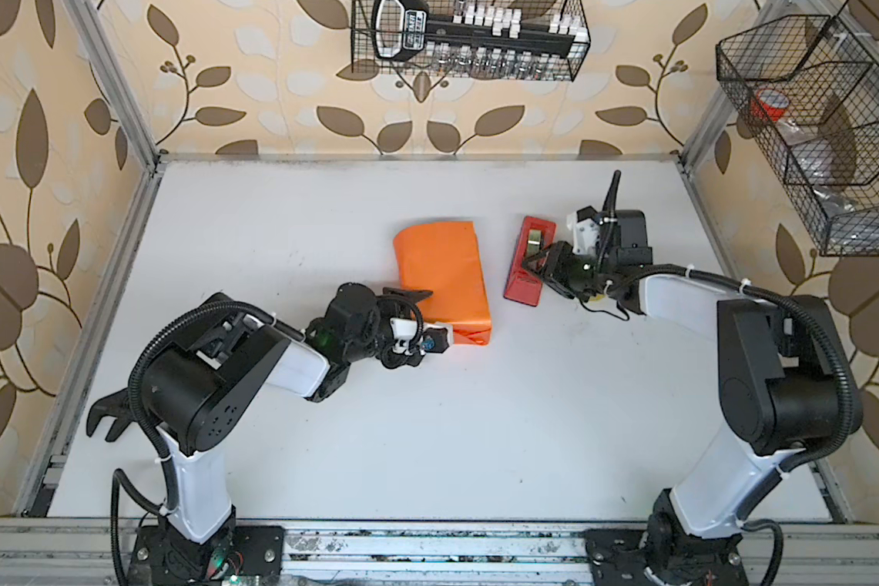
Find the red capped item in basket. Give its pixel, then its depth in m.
(767, 102), 0.893 m
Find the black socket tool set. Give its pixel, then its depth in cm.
(404, 28), 85.8 cm
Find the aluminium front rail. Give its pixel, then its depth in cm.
(6, 559), 76.8 cm
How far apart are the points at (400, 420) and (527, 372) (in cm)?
22.4
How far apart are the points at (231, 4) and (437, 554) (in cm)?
92.3
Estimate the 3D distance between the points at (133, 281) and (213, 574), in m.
0.550
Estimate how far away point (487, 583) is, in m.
0.744
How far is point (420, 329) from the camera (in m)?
0.794
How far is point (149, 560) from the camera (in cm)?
74.7
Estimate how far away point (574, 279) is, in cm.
86.3
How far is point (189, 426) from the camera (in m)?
0.488
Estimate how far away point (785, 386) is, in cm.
49.2
